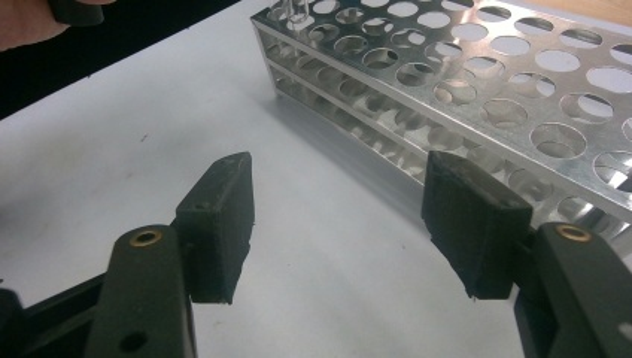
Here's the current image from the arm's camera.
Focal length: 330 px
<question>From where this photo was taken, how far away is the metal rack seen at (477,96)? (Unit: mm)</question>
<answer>about 147 millimetres</answer>
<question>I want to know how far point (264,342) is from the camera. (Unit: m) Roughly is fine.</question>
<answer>about 0.17 metres</answer>
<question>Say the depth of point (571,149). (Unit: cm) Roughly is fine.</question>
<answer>about 12 centimetres</answer>
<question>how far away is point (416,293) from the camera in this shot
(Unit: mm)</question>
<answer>about 170 millimetres</answer>
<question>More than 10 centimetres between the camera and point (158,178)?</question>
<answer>yes</answer>
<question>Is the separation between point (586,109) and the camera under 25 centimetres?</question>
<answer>yes</answer>
